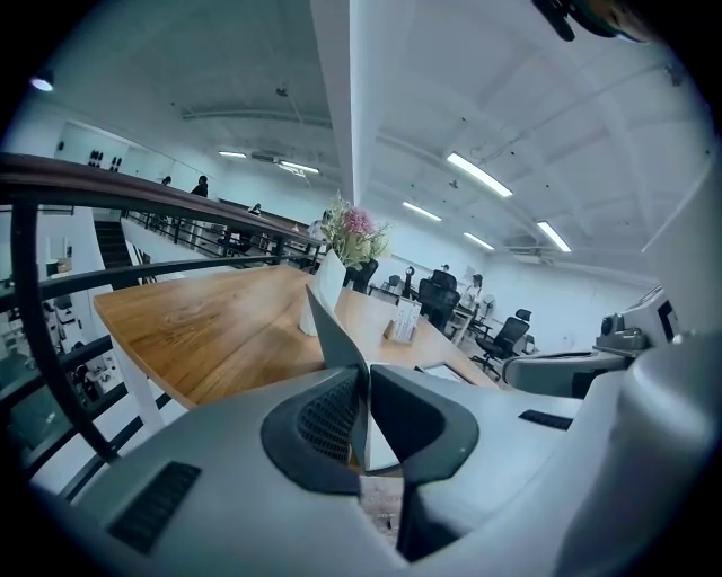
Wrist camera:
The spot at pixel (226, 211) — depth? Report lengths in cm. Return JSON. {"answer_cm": 51.7}
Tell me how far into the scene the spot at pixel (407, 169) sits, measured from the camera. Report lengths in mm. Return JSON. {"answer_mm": 3623}
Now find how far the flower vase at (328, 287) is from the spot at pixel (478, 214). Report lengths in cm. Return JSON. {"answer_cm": 560.8}
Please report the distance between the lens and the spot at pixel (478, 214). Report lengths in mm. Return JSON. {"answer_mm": 4219}
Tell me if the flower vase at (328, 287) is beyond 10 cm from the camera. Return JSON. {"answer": true}
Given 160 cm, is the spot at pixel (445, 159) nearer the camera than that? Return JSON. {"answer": false}
